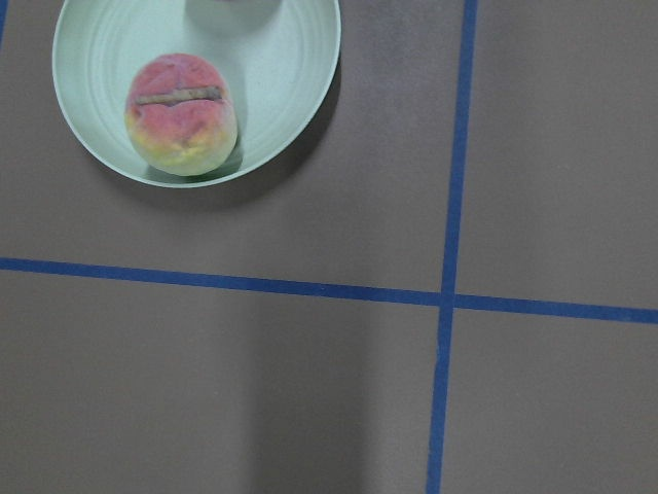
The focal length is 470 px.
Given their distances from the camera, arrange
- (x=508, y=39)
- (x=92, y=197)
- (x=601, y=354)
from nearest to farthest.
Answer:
(x=601, y=354) → (x=508, y=39) → (x=92, y=197)

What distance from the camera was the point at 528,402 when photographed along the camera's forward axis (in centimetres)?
33.8

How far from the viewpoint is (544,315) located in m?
0.342

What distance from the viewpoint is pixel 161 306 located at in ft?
1.235

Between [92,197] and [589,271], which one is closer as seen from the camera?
[589,271]

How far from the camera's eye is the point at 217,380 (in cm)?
36.6

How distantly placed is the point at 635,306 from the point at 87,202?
42.8 centimetres

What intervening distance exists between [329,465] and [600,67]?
1.175 ft

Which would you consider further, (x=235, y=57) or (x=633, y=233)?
(x=235, y=57)

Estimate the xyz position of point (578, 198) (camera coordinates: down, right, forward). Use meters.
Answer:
(-0.034, 0.182, 0.346)

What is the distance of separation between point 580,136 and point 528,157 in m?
0.040

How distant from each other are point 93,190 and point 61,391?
164 mm

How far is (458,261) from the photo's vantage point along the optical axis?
35.2 centimetres

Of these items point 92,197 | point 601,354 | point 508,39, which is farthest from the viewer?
point 92,197

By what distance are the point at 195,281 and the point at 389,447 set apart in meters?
0.193

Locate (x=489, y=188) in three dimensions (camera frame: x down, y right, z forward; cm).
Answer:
(-4.2, 12.0, 35.4)

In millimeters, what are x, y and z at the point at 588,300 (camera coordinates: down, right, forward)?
(39, 186, 339)

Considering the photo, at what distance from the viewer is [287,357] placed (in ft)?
1.185

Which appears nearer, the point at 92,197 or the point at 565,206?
the point at 565,206

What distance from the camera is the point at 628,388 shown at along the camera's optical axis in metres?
0.331

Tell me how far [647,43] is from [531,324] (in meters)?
0.226

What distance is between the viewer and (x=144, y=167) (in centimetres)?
36.7

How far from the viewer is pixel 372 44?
0.375 meters
